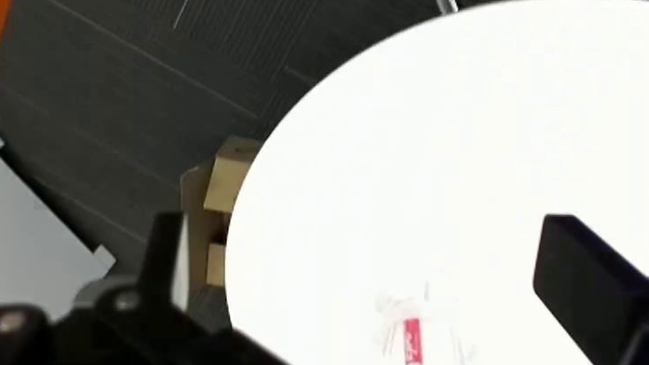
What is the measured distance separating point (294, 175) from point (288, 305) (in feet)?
0.493

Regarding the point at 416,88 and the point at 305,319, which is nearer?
the point at 416,88

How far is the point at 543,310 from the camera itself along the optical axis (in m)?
0.649

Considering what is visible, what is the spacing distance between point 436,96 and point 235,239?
0.241 metres

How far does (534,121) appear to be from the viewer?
569mm

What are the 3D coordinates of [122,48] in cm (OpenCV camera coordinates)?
(-40.3, -26.9, 125.4)

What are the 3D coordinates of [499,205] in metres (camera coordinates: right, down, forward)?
(0.153, 0.020, 0.607)

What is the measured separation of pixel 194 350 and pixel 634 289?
3.47 inches

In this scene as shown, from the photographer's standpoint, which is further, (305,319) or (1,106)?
(1,106)

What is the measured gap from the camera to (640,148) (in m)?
0.569

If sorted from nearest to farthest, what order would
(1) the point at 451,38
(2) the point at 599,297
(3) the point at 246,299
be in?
(2) the point at 599,297 → (1) the point at 451,38 → (3) the point at 246,299

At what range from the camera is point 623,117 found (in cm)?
56.0

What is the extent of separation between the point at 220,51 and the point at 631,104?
2.736ft

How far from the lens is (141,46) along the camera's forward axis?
1249 mm

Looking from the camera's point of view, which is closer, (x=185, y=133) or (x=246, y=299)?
(x=246, y=299)

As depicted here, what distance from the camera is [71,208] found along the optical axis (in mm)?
1443

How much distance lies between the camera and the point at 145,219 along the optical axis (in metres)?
1.428

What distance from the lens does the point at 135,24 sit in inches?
48.40

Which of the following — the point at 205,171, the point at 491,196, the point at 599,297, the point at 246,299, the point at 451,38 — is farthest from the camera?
the point at 205,171

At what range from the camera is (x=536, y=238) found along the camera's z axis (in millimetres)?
616

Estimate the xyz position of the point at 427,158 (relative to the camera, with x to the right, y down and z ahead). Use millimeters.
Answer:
(89, -22, 594)

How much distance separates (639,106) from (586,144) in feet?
0.157

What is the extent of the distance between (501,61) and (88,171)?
3.570 feet
